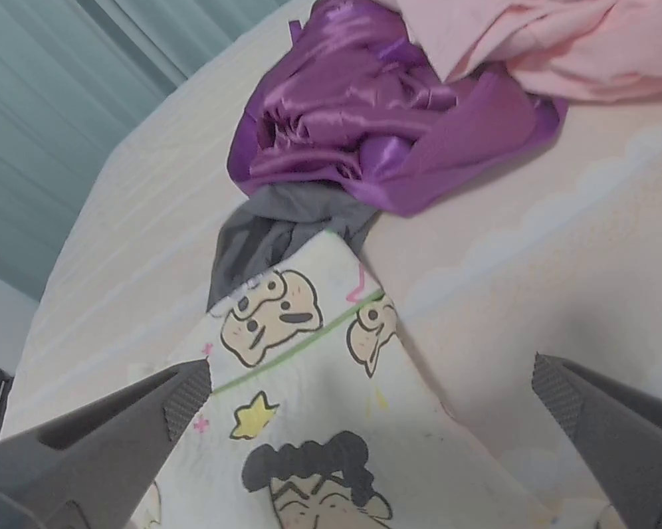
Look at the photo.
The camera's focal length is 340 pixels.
Is the distance from the camera to the surface at x=474, y=464 greater than the distance to the surface at x=484, y=300?
No.
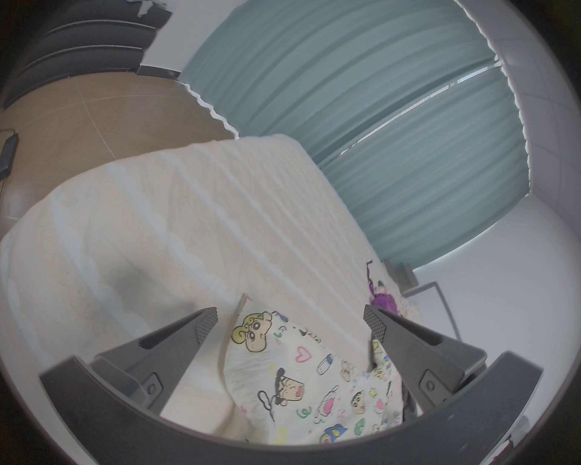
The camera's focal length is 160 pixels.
Is the distance from the camera to the surface at x=397, y=228 greater than the distance to the surface at x=313, y=314?
Yes.
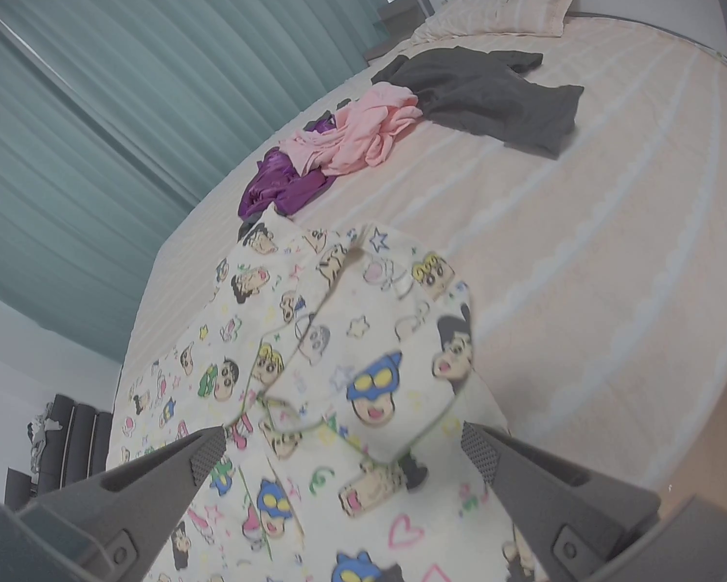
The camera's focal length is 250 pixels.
Is the distance from the camera to the surface at x=483, y=407 greater than the distance to the surface at x=455, y=171?
No.
